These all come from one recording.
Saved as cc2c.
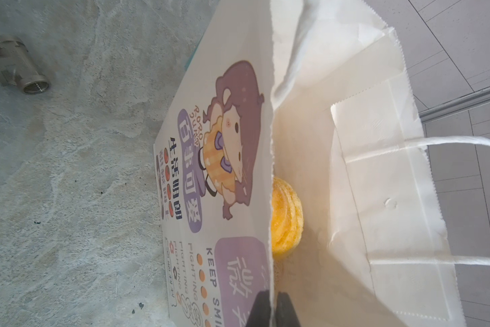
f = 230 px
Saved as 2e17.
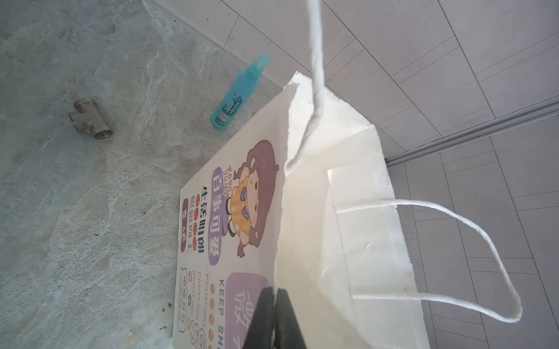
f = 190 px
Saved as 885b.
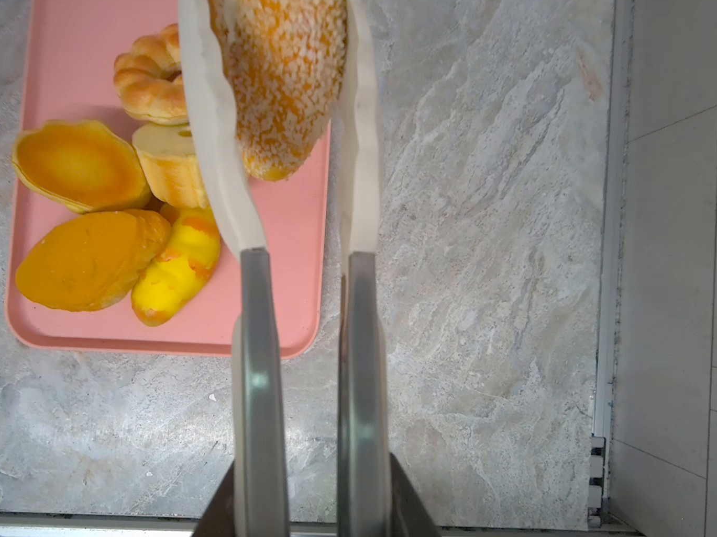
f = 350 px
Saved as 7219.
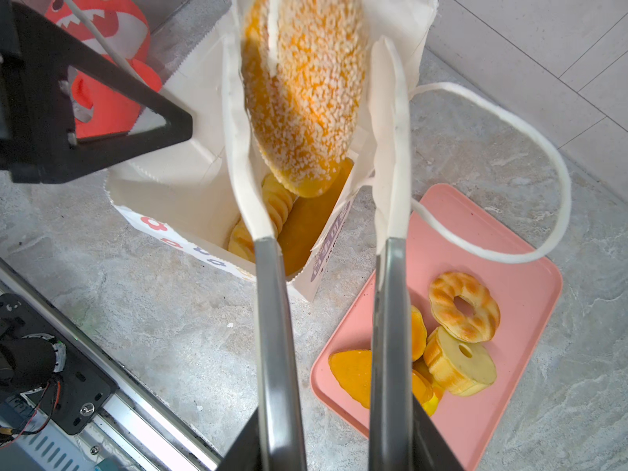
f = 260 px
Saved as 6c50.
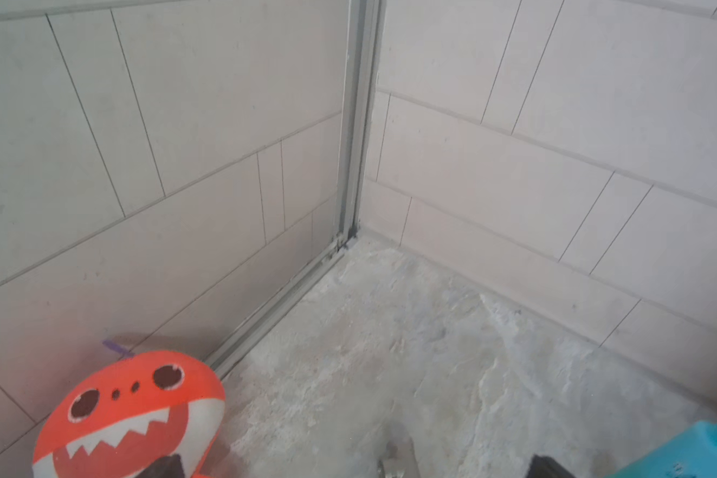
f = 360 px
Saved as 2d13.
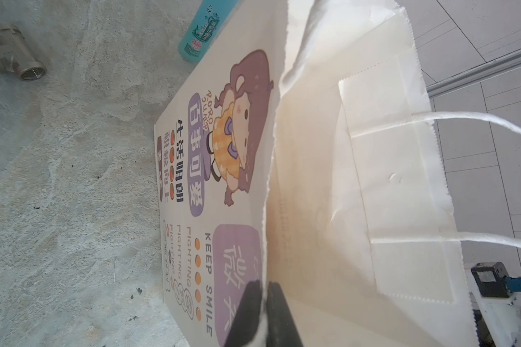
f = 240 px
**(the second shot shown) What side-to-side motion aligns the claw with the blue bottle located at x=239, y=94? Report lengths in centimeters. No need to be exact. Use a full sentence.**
The horizontal offset in the image from the tool tip to the blue bottle located at x=239, y=94 is 5 cm to the left.

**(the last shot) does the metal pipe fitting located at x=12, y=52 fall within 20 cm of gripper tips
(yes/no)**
No

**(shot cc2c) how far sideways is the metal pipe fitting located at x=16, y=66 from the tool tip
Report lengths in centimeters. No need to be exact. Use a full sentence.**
To line the gripper up with the metal pipe fitting located at x=16, y=66, it needs to move 25 cm to the left.

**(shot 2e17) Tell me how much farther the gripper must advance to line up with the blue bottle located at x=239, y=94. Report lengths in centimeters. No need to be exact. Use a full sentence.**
Along the tool axis, the blue bottle located at x=239, y=94 sits beyond the tool tip by 28 cm.

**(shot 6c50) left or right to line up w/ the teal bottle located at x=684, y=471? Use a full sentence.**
The side of the gripper that the teal bottle located at x=684, y=471 is on is the right.

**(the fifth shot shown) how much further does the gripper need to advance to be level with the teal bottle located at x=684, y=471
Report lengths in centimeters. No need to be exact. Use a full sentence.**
The fingertips would draw level with the teal bottle located at x=684, y=471 after a forward move of 11 cm.

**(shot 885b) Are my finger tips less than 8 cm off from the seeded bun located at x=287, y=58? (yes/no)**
No

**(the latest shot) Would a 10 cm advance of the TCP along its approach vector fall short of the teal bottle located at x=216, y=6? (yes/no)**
Yes

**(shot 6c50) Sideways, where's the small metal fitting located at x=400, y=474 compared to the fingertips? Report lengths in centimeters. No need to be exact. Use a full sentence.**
In the left-right direction, the small metal fitting located at x=400, y=474 is displaced from the claw by 4 cm to the right.

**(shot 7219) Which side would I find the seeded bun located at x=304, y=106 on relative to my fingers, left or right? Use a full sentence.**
The side of the gripper that the seeded bun located at x=304, y=106 is on is the left.

